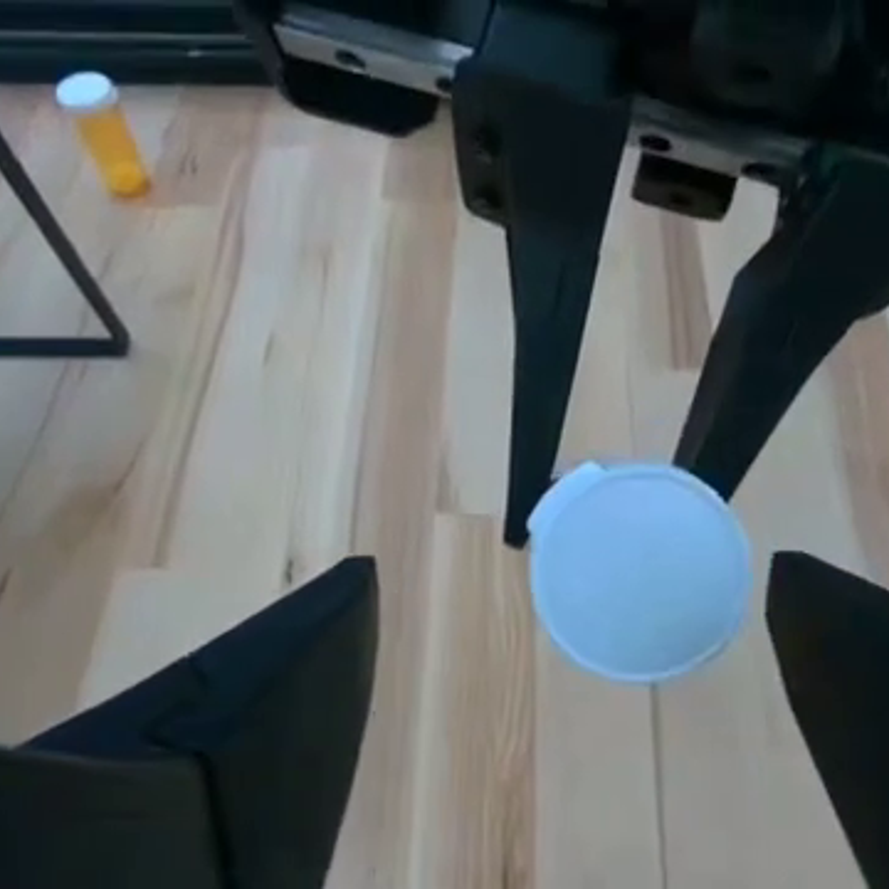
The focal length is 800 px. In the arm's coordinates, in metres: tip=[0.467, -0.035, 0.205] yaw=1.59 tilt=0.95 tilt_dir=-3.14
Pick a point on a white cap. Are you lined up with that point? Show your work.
White cap: pixel (640, 569)
Going straight down, the gripper lands at: (573, 591)
Offset right in the picture ~ 0.006 m
Offset up in the picture ~ -0.004 m
Picture right, in the arm's axes = (cos(yaw), sin(yaw)) = (cos(1.59), sin(1.59)) = (-0.019, 1.000)
Picture up, in the arm's axes = (-sin(yaw), cos(yaw)) = (-1.000, -0.019)
Move = offset right * picture right + offset up * picture up = 0.006 * (-0.019, 1.000) + (-0.004) * (-1.000, -0.019) = (0.004, 0.006) m
New position = tip + move = (0.467, -0.035) + (0.004, 0.006) = (0.471, -0.029) m
Length of the move = sqrt(0.004**2 + 0.006**2) = 0.007 m
Lined up (within 0.02 m)? 0.007 < 0.02, so yes
